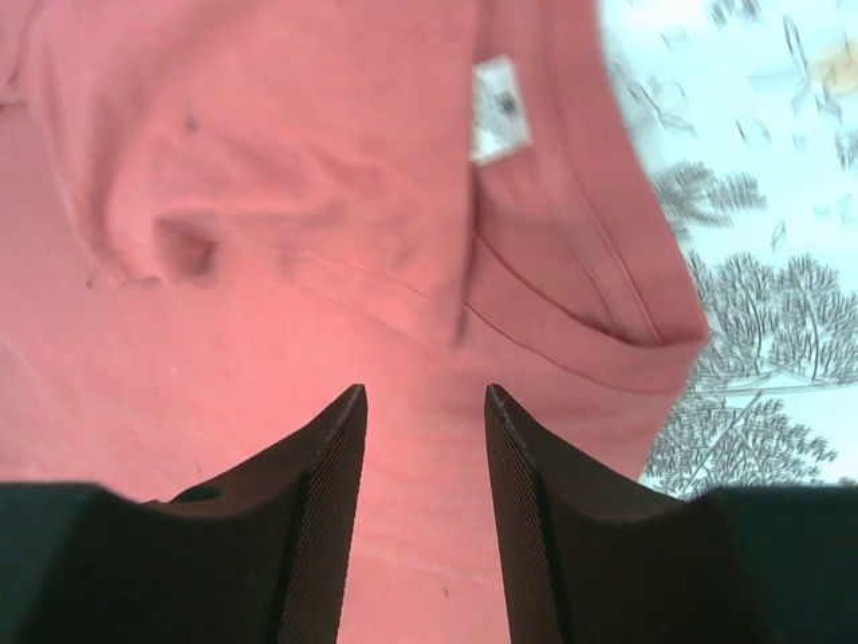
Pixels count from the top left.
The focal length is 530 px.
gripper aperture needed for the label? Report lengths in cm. 1.5 cm
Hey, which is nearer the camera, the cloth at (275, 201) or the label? the label
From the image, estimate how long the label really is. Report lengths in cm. 2.9 cm
